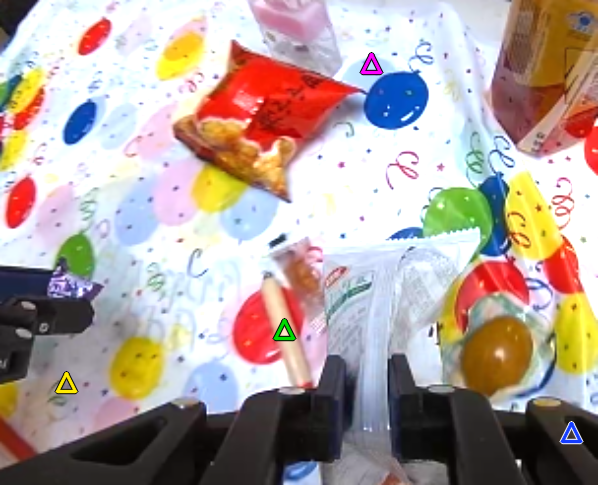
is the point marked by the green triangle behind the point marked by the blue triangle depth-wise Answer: Yes.
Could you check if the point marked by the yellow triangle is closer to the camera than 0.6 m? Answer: Yes.
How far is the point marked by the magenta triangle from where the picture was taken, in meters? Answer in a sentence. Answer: The distance from the camera to the point marked by the magenta triangle is 0.339 m.
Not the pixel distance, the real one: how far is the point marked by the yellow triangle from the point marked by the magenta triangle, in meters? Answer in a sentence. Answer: The estimated distance from the point marked by the magenta triangle to the point marked by the yellow triangle is 0.322 m.
